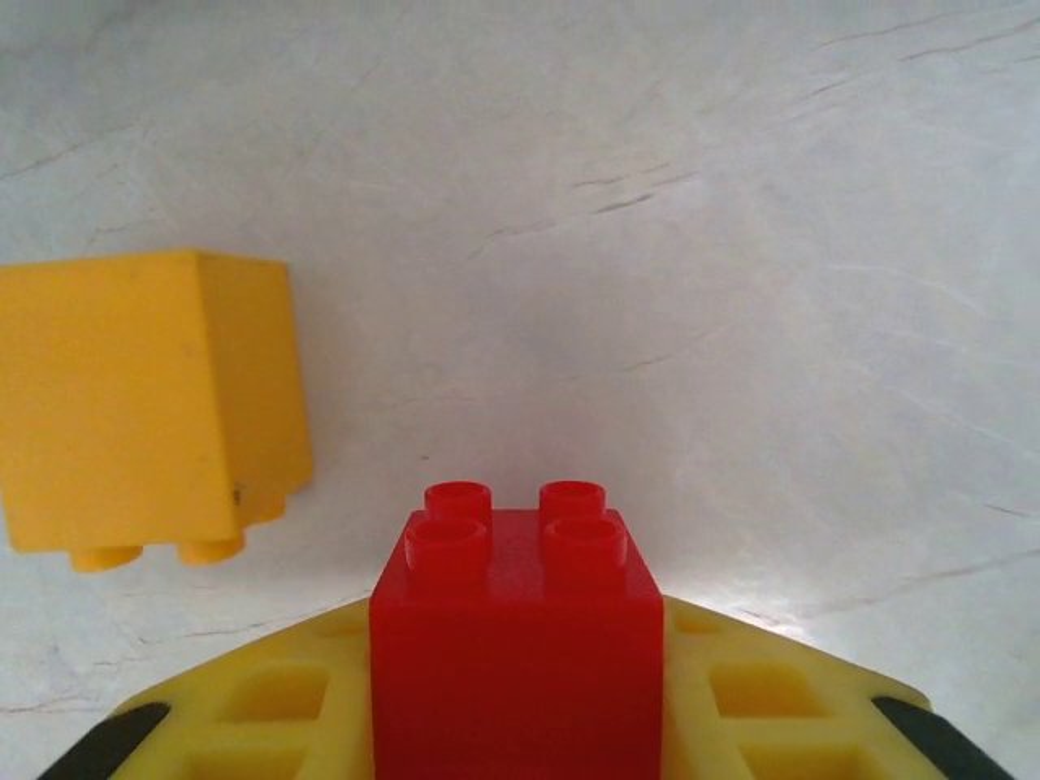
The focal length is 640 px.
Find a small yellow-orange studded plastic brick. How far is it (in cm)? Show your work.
Position in the image: (153, 418)
Edge pixels: (140, 256), (160, 541)
Span in the image = √((160 − 140)² + (541 − 256)²) = 286 px
Real span ≈ 3.7 cm
Distance from the camera = focal length × real span ÷ span in the image = 640 × 3.7 ÷ 286 = 8.3 cm
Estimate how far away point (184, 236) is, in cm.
11.0
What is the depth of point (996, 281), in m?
0.107
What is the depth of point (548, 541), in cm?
7.2
